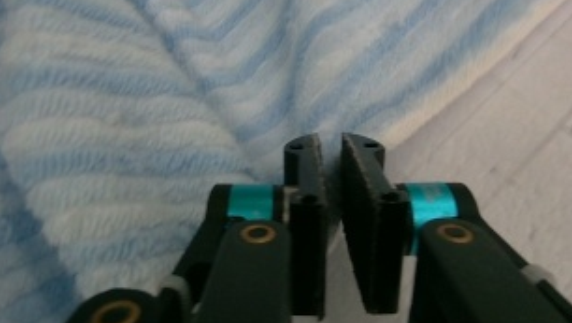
Question: For this image, determine the depth of the towel at (172, 43). Give it in centimetres. Digits only.
Answer: 13.3

Question: Range to the spot at pixel (440, 142), in centimetres? Digits only.
Answer: 11.9

Question: What's the depth of the spot at pixel (105, 183) in this frame, in centimetres? Digits only.
Answer: 10.0

Question: What is the Euclidean distance between the towel at (172, 43) and the spot at pixel (374, 210), in centimetres? Digits only.
Answer: 9.3

Question: Need to know if the spot at pixel (374, 210) is further from the camera than the spot at pixel (68, 297).
Answer: no

Question: Give the depth of the spot at pixel (309, 105) relative to the camera. Give it in centimetres. Digits only.
Answer: 11.3

